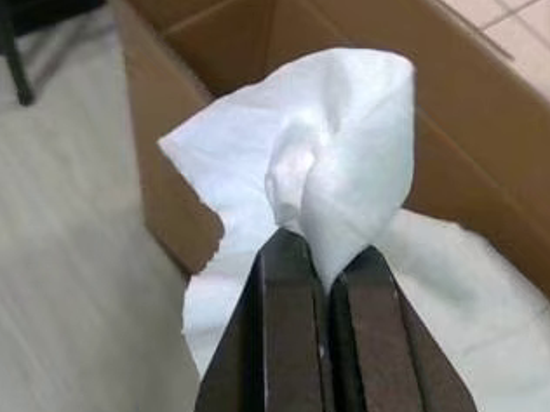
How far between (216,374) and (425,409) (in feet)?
0.07

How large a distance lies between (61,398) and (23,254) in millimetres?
174

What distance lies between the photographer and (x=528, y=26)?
109.7cm

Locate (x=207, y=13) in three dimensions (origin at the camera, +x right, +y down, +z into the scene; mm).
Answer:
(-58, -165, 596)

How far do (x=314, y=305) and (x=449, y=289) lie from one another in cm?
5.9

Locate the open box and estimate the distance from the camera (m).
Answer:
(529, 179), 0.522 m

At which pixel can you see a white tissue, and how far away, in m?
(312, 162), 0.099 m

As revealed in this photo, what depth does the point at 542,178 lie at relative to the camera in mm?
512

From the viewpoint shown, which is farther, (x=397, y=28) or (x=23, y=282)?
(x=23, y=282)

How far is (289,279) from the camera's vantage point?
0.08 m

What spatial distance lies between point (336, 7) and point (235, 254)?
51.2 centimetres

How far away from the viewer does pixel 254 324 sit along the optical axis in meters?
0.08

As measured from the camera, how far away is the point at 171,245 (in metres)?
0.80

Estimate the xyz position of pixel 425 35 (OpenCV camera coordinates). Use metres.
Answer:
(0.114, -0.129, 0.533)

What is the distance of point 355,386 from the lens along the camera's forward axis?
7.4 centimetres

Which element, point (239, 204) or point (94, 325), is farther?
point (94, 325)

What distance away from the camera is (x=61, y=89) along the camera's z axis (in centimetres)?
92.7

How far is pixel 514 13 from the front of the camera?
1.11 meters

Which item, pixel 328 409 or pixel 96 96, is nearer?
pixel 328 409
